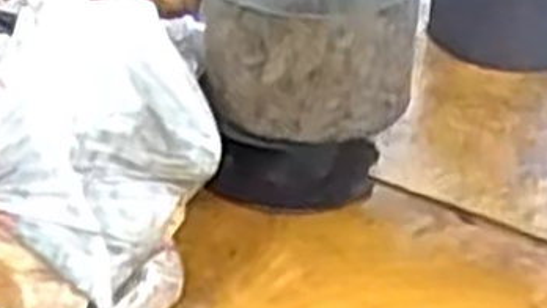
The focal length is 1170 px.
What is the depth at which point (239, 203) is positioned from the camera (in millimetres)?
1578

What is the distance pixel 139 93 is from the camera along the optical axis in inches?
54.69

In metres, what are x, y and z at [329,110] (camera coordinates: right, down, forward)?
(0.070, -0.054, 1.451)

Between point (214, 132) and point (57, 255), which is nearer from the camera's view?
point (57, 255)

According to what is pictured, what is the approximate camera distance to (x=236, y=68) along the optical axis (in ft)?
4.712

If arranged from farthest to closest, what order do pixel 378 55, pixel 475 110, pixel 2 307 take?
pixel 475 110
pixel 378 55
pixel 2 307

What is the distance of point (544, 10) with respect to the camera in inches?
74.25

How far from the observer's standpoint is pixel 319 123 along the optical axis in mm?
1459

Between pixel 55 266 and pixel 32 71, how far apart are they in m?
0.225

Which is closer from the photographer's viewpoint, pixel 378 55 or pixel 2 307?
pixel 2 307

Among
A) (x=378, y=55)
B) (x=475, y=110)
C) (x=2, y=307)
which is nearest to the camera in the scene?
(x=2, y=307)

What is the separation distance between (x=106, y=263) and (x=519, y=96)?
827 millimetres

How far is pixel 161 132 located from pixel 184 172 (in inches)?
2.21

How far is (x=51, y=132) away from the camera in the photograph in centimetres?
132.5

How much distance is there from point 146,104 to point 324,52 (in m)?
0.222

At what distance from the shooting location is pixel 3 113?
1299mm

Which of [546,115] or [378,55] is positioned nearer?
[378,55]

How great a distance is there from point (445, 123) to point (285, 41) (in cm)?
46.0

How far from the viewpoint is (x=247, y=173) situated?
5.198 ft

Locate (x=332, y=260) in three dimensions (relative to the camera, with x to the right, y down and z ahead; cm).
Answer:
(7.3, 13.1, 145.1)

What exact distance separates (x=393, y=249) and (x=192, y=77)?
13.25 inches

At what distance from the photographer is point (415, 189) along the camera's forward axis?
1613mm

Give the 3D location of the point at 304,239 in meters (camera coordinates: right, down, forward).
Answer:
(0.039, 0.107, 1.475)
